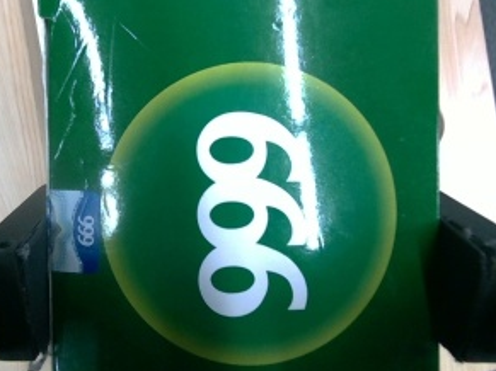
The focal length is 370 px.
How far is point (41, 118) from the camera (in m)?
0.283
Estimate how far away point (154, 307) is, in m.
0.071
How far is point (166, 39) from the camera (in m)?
0.068
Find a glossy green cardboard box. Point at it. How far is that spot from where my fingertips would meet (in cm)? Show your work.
Where the fingertips would meet: at (231, 196), depth ≈ 11.2 cm
Glossy green cardboard box: at (244, 96), depth ≈ 6.9 cm
Forward = object depth - fingertip depth = 6.9 - 11.2 = -4.3 cm
Right of the fingertips ≈ -0.1 cm
Down from the fingertips ≈ -2.1 cm
Straight-line distance = √(forward² + right² + down²) = √((-4.3)² + (-0.1)² + (-2.1)²) = 4.8 cm
